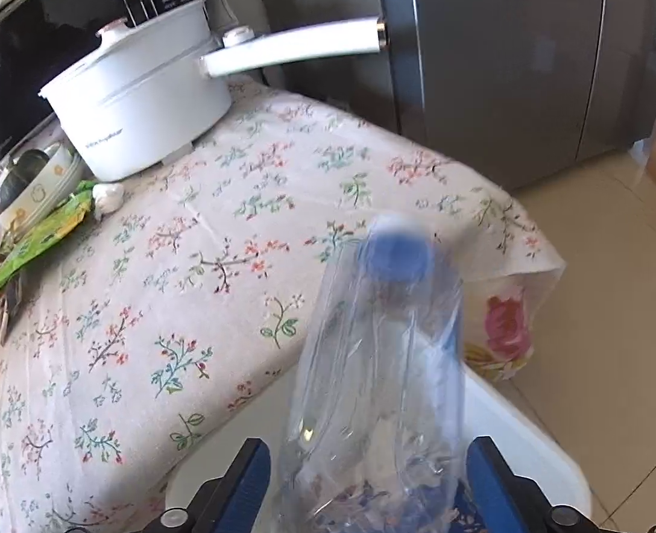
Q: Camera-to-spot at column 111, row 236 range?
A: around 34.5 centimetres
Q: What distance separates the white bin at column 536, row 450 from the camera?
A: around 17.6 centimetres
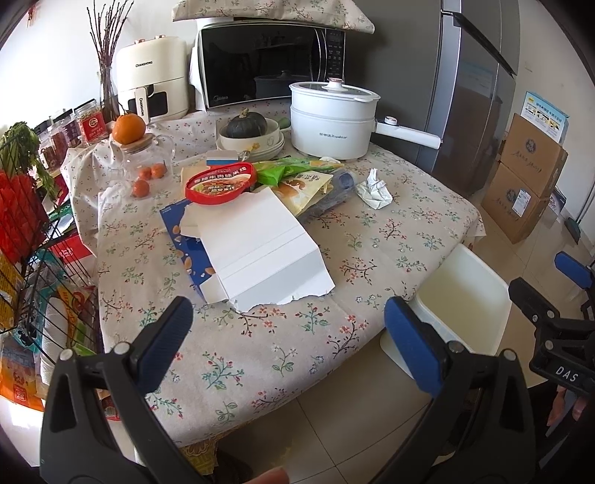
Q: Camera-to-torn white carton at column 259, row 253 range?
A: around 27.9 centimetres
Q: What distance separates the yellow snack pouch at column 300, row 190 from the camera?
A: around 32.5 centimetres
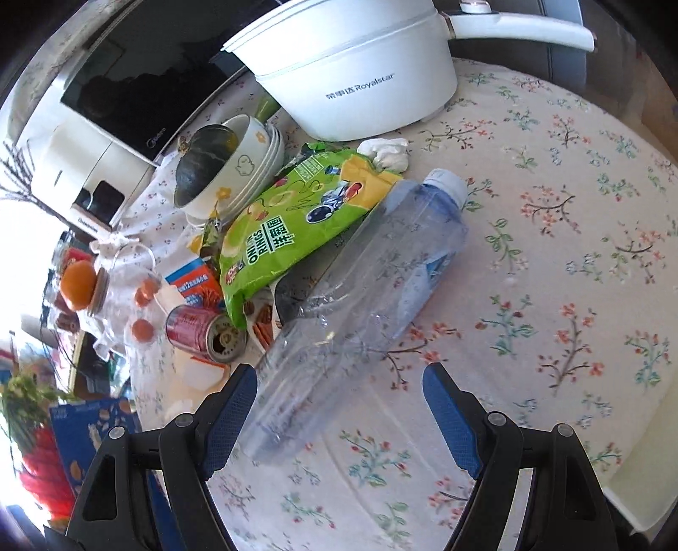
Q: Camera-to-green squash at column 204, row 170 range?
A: around 23.9 centimetres
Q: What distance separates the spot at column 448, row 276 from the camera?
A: around 16.9 centimetres
